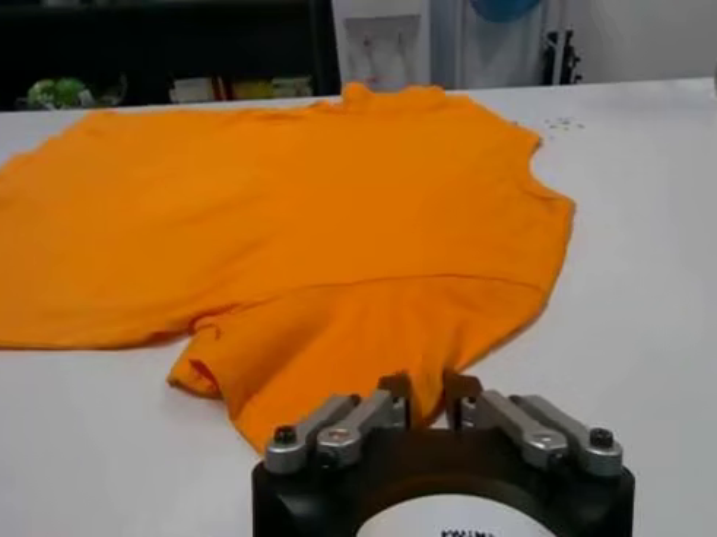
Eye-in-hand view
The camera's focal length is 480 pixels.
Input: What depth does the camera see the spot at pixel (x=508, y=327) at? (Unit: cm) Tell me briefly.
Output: The distance from the camera to the spot at pixel (x=508, y=327) is 25.2 centimeters.
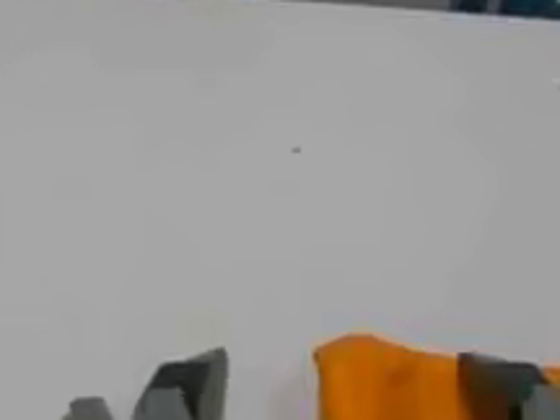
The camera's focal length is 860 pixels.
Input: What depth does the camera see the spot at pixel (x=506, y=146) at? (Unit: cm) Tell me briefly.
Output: The distance from the camera to the spot at pixel (x=506, y=146) is 33.1 centimeters.
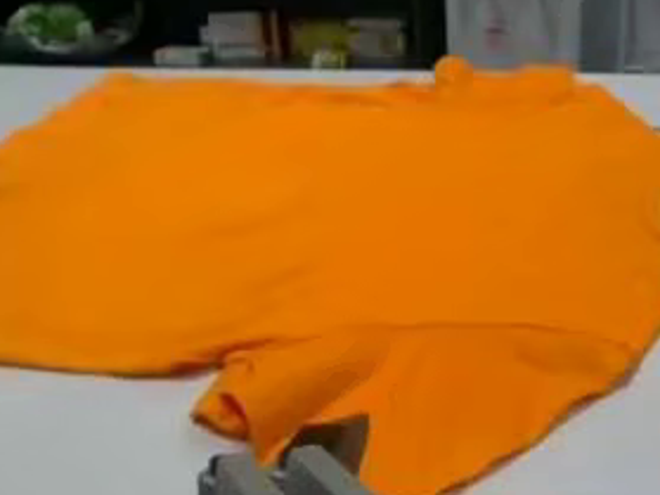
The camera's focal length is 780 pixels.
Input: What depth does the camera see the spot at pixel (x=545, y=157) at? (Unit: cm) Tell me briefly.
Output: The distance from the camera to the spot at pixel (x=545, y=157) is 56.8 centimeters.
